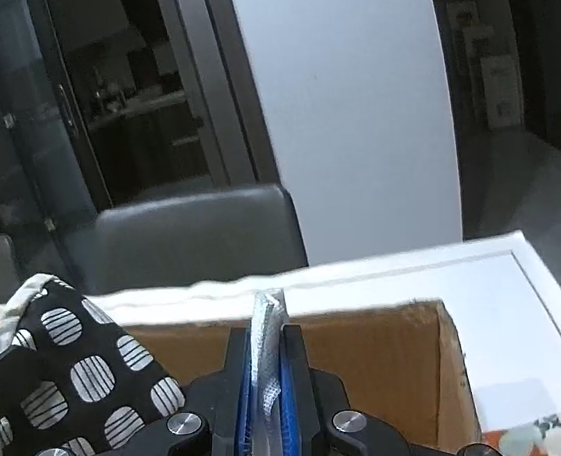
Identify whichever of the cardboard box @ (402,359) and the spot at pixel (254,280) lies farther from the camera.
Between the cardboard box @ (402,359) and the spot at pixel (254,280), the object deeper in the scene is the spot at pixel (254,280).
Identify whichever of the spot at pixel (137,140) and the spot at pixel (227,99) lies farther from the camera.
Between the spot at pixel (137,140) and the spot at pixel (227,99), the object deeper in the scene is the spot at pixel (137,140).
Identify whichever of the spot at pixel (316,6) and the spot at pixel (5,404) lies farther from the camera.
Between the spot at pixel (316,6) and the spot at pixel (5,404), the object deeper in the scene is the spot at pixel (316,6).
